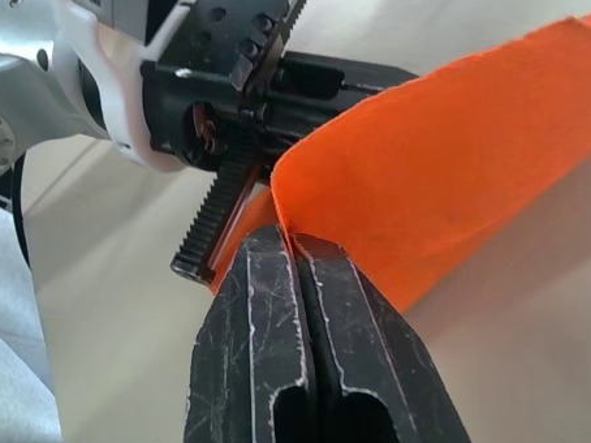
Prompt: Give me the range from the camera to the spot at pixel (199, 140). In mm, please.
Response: I'd estimate 157 mm.

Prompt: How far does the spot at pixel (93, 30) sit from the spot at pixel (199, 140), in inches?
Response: ~1.8 in

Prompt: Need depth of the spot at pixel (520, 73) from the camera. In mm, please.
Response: Its depth is about 110 mm.

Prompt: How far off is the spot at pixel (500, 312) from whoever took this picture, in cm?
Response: Depth: 13.6 cm.

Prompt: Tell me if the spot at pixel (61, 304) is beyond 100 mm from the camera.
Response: Yes

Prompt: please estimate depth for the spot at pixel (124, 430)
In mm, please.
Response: 203 mm, roughly.

